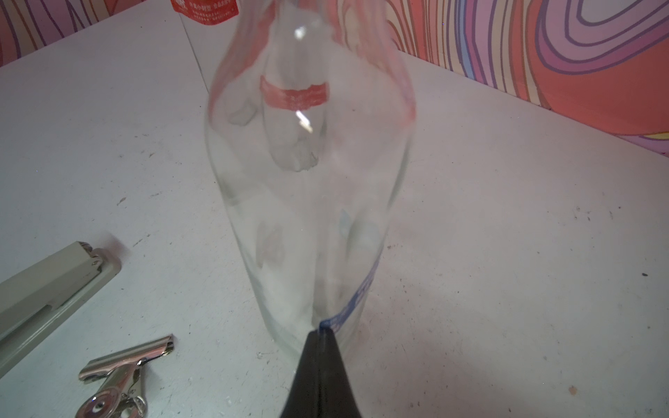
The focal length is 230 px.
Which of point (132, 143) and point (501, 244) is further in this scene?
point (132, 143)

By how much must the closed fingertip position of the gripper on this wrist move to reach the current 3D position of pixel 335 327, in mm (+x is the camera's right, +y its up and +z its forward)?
(11, -52, 120)

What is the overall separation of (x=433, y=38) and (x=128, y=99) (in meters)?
0.520

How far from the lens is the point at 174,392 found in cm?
18.7

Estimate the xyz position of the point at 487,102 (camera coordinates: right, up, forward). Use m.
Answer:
(0.275, 0.165, 0.391)

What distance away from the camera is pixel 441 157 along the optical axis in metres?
0.328

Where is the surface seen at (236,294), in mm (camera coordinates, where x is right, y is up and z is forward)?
(-84, -78, 226)

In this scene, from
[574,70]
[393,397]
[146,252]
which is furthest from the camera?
[574,70]

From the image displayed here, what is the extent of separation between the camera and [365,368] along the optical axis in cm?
20.4

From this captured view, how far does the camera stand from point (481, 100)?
15.40 inches

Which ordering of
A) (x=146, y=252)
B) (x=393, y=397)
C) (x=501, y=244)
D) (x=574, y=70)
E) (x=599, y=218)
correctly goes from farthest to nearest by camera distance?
1. (x=574, y=70)
2. (x=599, y=218)
3. (x=501, y=244)
4. (x=146, y=252)
5. (x=393, y=397)

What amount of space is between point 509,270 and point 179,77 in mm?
512

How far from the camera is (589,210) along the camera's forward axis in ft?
0.985

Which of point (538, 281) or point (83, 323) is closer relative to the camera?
point (83, 323)

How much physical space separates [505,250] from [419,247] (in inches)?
3.96

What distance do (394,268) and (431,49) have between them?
16.56 inches

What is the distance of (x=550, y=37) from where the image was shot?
0.364 m

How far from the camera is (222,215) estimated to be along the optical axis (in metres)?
0.265

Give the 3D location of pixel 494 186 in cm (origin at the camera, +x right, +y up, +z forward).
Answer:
(22.7, 2.7, 31.0)

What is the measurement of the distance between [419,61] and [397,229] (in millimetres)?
331

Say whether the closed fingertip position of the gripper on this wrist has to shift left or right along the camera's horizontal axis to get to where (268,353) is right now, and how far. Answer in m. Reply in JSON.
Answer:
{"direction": "left", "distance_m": 0.048}

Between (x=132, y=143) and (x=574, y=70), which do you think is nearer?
(x=132, y=143)

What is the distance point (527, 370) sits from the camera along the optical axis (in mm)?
211

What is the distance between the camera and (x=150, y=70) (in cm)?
37.4

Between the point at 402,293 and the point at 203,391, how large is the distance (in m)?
0.192

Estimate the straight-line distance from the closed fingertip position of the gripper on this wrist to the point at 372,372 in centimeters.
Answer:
14.2

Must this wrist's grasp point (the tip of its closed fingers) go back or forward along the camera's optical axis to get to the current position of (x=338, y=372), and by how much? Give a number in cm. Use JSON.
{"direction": "back", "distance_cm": 2.5}
